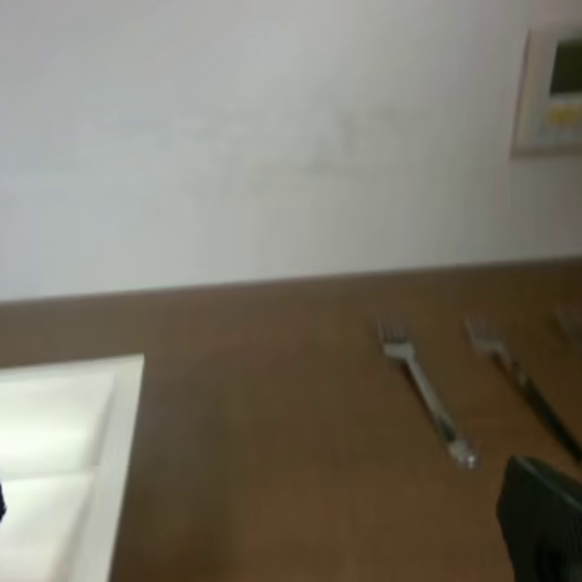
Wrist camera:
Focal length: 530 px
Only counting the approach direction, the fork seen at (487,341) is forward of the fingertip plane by 34.8 centimetres.
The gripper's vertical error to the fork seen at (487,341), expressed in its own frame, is 17.3 centimetres down.
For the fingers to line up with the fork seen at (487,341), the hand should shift 22.2 centimetres to the right.
